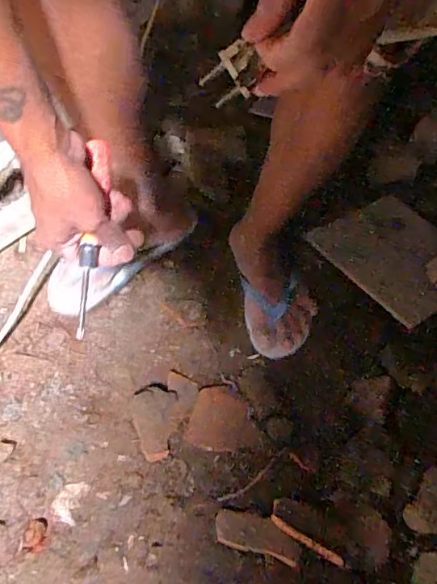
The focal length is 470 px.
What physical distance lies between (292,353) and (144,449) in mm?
241

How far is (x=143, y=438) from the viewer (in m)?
0.591

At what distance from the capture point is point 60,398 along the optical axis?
624mm

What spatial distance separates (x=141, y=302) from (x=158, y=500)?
0.292m

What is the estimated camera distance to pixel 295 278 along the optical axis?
71.9cm

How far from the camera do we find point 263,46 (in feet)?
0.966

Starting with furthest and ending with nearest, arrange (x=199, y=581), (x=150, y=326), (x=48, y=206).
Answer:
1. (x=150, y=326)
2. (x=199, y=581)
3. (x=48, y=206)

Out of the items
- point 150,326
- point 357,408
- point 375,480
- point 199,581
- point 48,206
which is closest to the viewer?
point 48,206

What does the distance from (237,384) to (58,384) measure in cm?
24.3

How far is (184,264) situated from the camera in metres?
0.775

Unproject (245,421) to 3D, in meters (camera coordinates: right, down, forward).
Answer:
(0.036, 0.172, 0.621)

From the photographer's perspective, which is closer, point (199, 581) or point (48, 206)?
point (48, 206)

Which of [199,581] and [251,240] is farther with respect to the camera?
[251,240]

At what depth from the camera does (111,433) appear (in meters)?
0.597

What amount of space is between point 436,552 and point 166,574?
0.302m

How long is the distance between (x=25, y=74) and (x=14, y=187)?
58.1 cm

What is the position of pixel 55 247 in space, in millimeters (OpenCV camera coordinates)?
(-141, -38, 406)

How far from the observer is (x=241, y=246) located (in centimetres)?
76.2

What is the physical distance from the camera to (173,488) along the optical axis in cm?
56.8

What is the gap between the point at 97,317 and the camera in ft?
2.298

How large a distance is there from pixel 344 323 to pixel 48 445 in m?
0.447

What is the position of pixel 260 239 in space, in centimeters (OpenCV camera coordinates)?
(6.8, -8.4, 76.3)

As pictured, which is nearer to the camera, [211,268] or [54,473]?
[54,473]
